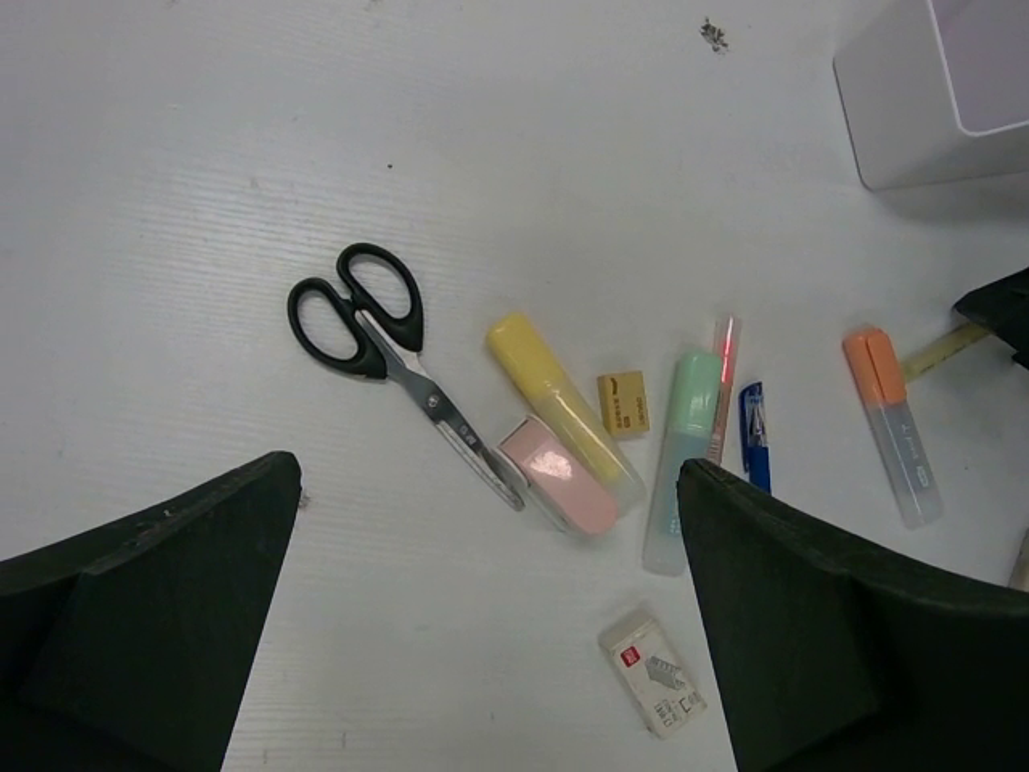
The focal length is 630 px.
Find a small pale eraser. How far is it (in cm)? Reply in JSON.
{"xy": [645, 660], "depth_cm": 31.4}
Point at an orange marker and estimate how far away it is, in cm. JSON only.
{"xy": [877, 370], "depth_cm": 35.7}
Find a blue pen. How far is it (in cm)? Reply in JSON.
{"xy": [751, 398], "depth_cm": 35.0}
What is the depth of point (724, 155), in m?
0.368
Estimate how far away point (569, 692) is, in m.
0.320
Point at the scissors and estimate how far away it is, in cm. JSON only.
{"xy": [391, 341], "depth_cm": 31.5}
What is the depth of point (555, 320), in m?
0.337
